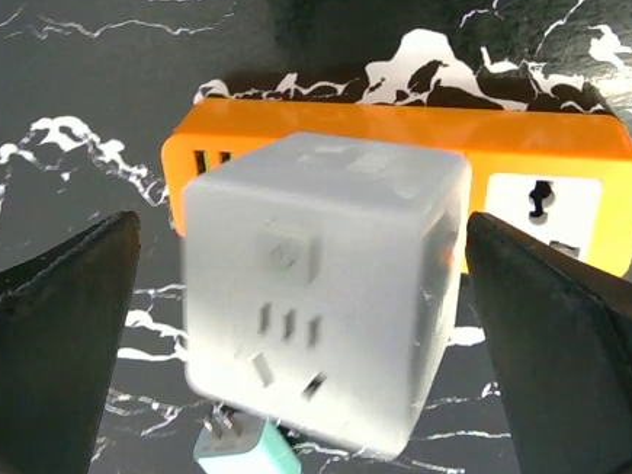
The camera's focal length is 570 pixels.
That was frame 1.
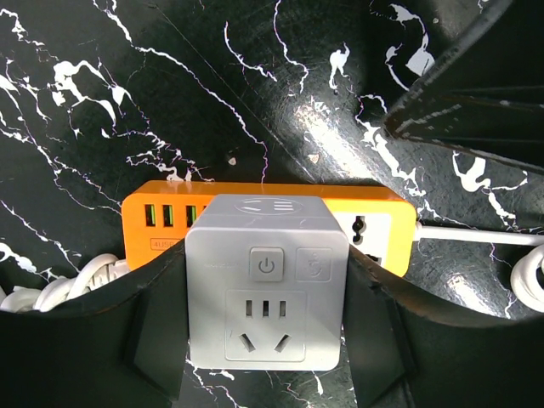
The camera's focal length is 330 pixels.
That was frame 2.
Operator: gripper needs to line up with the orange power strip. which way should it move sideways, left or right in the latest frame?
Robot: left
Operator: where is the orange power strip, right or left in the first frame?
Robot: right
